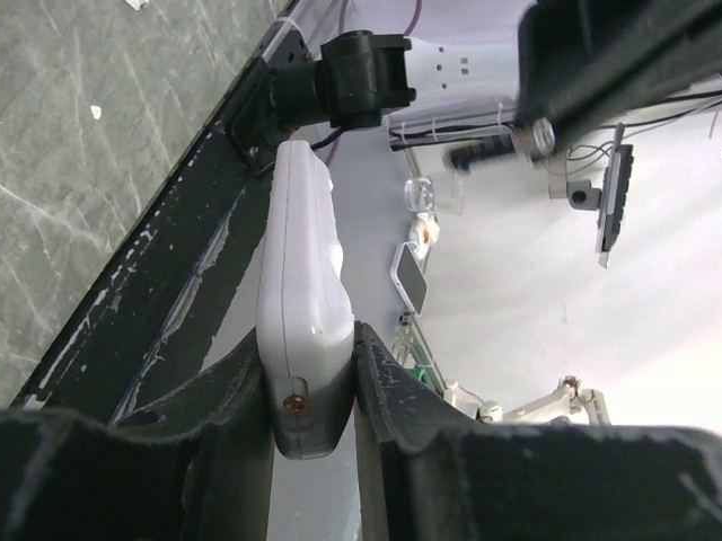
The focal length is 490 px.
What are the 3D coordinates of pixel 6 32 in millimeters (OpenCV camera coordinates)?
(-216, -145, 284)

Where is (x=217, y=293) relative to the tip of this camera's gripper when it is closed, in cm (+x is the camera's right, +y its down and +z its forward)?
(-11.9, 0.3, 29.1)

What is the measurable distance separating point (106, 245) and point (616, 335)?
1.510 meters

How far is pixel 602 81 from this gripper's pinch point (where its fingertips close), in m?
0.121

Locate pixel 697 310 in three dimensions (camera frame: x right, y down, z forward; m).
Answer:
(0.904, 0.108, 1.339)

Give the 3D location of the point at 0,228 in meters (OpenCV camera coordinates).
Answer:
(-0.215, -0.025, 0.278)

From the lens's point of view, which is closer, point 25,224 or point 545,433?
point 545,433

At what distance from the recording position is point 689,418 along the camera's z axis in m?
1.838

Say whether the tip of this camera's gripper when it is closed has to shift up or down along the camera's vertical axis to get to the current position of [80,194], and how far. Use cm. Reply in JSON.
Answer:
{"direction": "up", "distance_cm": 7.1}

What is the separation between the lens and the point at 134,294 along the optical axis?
36.3 cm

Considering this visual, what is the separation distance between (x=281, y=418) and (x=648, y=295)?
56.84 inches

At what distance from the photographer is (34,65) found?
298 millimetres

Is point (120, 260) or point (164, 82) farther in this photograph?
point (164, 82)

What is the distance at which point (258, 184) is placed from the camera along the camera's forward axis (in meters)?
0.502

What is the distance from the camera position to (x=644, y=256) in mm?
1201

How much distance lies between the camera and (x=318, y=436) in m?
0.117

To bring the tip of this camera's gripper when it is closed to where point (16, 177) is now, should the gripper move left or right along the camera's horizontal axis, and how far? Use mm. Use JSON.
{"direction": "left", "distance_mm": 199}

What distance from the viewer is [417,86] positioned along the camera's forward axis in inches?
18.65

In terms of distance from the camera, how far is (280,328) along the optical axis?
100 millimetres

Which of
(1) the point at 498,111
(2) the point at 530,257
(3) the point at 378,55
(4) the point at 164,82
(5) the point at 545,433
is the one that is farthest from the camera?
(2) the point at 530,257

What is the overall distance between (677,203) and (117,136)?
1.112 m

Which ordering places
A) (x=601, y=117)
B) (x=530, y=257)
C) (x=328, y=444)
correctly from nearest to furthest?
1. (x=328, y=444)
2. (x=601, y=117)
3. (x=530, y=257)

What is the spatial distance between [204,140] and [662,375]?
171.9 centimetres

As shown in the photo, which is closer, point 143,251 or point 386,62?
point 143,251

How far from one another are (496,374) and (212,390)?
186.8 cm

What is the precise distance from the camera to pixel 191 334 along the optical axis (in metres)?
0.409

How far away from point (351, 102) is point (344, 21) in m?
0.318
